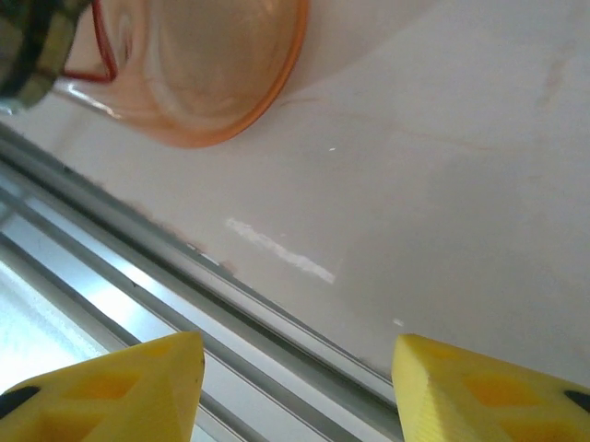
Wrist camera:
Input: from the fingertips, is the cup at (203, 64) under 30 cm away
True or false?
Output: true
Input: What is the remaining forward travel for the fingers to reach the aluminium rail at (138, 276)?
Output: The aluminium rail at (138, 276): 8.7 cm.
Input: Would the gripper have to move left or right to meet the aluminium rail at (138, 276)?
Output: Left.
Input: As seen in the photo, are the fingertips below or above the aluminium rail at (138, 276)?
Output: In the photo, the fingertips are below the aluminium rail at (138, 276).
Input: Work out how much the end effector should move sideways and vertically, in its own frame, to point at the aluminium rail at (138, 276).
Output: Move 8.4 cm left and 4.0 cm down.
